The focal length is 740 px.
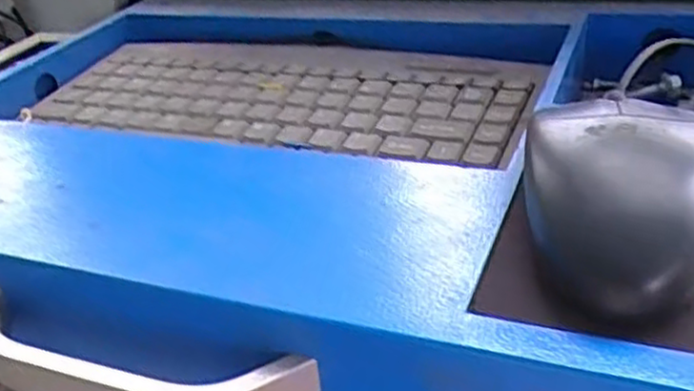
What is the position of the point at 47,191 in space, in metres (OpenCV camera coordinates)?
(-0.123, -0.002, 0.302)

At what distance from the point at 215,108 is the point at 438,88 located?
12.2 centimetres

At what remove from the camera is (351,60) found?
0.435m

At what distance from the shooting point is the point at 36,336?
0.939 feet

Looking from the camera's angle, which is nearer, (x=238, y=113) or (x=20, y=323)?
(x=20, y=323)

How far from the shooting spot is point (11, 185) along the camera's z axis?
0.307 meters

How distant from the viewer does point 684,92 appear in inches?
15.86

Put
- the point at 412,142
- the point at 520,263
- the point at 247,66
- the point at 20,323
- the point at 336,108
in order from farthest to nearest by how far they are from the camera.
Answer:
the point at 247,66, the point at 336,108, the point at 412,142, the point at 20,323, the point at 520,263

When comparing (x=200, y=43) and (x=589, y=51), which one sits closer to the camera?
(x=589, y=51)

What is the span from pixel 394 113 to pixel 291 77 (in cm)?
8.0

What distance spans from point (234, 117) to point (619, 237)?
235mm

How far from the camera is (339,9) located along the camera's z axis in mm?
490

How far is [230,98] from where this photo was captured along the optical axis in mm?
416

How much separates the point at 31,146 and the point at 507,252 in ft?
0.707

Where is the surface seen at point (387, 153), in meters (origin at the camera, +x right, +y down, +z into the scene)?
(0.019, -0.020, 0.347)

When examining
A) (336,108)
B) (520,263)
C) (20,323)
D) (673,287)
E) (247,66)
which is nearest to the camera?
(673,287)

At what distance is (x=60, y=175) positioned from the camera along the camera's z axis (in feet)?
1.012

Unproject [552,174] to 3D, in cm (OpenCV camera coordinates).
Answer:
(6.3, -0.7, 22.7)

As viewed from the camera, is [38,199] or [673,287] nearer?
[673,287]

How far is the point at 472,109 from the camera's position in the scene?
0.369 m

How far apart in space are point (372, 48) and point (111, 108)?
158 mm

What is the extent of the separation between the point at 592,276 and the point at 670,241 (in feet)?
0.076

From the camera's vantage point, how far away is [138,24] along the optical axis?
50.7 centimetres
